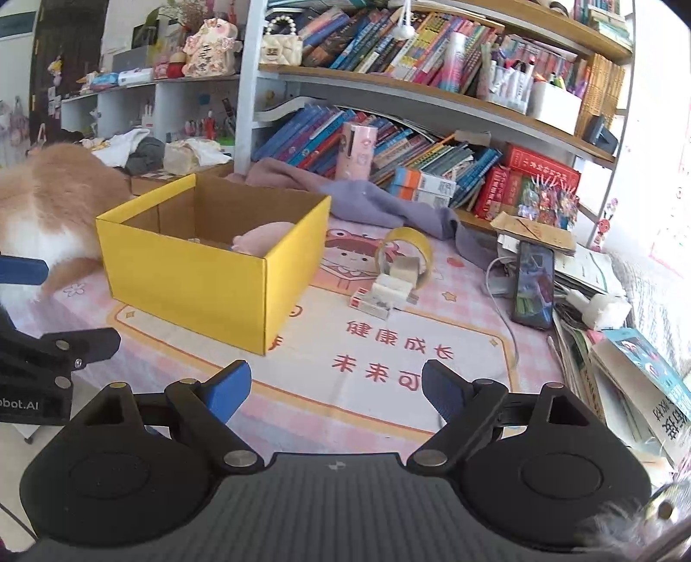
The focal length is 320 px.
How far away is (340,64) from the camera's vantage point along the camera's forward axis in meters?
0.677

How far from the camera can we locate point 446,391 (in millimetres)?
103

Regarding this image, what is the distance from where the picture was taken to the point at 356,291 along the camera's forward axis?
44.0 centimetres

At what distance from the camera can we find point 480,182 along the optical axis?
727mm

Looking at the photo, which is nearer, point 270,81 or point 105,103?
point 270,81

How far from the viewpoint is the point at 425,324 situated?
1.388 ft

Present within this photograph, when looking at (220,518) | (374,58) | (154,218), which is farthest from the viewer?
(374,58)

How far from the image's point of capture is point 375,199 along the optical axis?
2.238ft

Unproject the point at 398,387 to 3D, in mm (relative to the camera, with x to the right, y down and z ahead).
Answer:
(67, 107, 326)

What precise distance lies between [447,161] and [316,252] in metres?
0.490

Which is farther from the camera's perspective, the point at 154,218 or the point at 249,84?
the point at 249,84

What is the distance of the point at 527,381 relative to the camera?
35.0 centimetres

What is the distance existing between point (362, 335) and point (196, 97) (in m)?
1.151

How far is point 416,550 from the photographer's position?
3.4 centimetres

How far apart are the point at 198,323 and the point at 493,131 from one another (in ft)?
2.866

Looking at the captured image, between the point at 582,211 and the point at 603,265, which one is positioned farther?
the point at 582,211

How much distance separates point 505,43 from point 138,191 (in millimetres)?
983

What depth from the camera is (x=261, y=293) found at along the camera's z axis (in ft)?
0.946

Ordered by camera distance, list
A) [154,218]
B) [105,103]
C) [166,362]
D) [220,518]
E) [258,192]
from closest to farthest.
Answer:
[220,518] → [166,362] → [154,218] → [258,192] → [105,103]

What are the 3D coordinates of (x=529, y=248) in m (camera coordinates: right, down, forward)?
(0.353, -0.070, 0.506)

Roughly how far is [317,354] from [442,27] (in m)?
0.776

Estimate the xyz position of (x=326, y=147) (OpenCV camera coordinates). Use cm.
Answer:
(-2.4, -36.4, 78.2)

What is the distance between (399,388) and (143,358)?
0.279 meters
